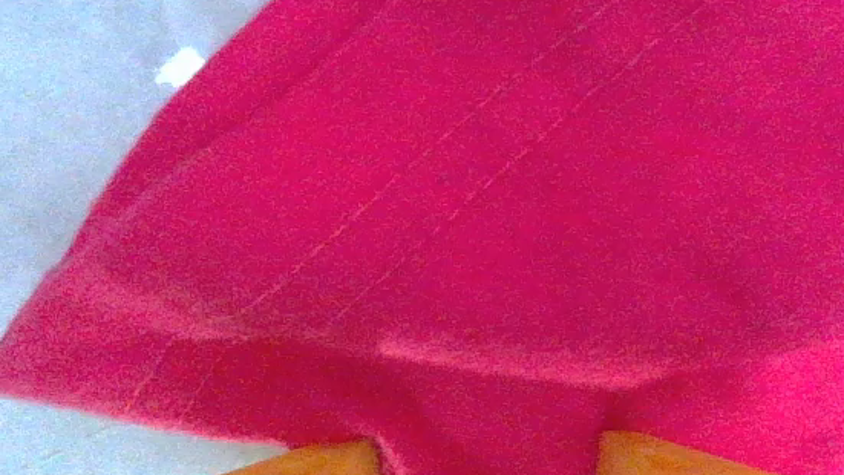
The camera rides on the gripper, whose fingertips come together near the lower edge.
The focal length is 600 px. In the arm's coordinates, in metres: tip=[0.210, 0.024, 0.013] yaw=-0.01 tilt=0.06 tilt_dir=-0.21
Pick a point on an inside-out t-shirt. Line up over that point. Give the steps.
Inside-out t-shirt: at (581, 175)
Spot straight below the gripper: (486, 464)
Error right in the picture ≈ 0.011 m
Error up in the picture ≈ 0.048 m
Picture right, in the arm's axes = (cos(yaw), sin(yaw)) = (cos(-0.01), sin(-0.01)) = (1.000, -0.010)
Picture up, in the arm's axes = (-sin(yaw), cos(yaw)) = (0.010, 1.000)
Move = error right · picture right + error up · picture up = 0.011 · (1.000, -0.010) + 0.048 · (0.010, 1.000) = (0.011, 0.048) m
Target = tip + move = (0.210, 0.024) + (0.011, 0.048) = (0.221, 0.072) m
Length of the move = √(0.011² + 0.048²) = 0.049 m
Lined up before the move (within 0.02 m)? 0.049 ≥ 0.02, so no
